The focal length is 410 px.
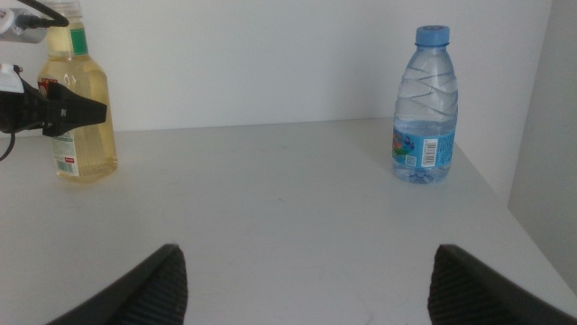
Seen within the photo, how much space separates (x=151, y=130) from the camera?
0.650 meters

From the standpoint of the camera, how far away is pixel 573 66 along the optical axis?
50.7 centimetres

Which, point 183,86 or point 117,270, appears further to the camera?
point 183,86

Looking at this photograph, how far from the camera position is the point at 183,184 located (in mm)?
497

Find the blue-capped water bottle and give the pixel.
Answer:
(425, 107)

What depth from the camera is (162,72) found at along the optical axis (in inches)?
23.90

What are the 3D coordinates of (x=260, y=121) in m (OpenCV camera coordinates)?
(-0.045, -0.064, 0.647)

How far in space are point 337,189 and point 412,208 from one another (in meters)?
0.086

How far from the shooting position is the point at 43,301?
33.8 centimetres

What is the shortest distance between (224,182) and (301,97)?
8.10 inches

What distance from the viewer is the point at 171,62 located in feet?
1.968

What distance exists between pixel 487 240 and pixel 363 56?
12.67 inches

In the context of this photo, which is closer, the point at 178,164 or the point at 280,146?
the point at 178,164

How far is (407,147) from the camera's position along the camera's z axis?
44.4cm

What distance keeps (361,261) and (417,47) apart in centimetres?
22.1

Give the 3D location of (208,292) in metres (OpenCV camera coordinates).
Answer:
(-0.066, 0.108, 0.339)

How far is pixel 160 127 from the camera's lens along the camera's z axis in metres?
0.653

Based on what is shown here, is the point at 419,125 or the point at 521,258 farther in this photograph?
the point at 419,125
